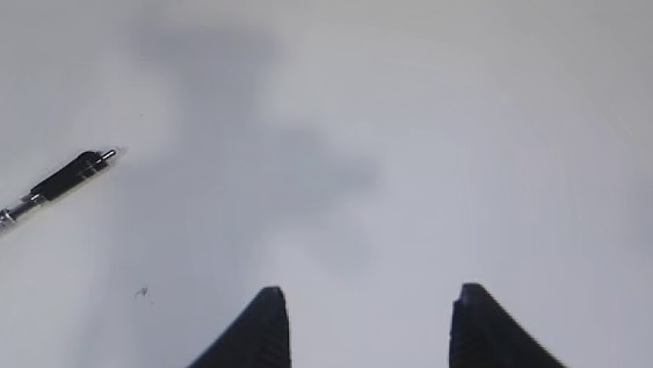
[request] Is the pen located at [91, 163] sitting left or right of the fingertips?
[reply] left
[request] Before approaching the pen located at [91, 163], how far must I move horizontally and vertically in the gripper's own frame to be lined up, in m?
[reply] 0.180 meters left, 0.073 meters down
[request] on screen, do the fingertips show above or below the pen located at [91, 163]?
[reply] below
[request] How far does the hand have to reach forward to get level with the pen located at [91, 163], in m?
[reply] 0.259 meters
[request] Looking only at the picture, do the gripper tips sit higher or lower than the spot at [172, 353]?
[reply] higher
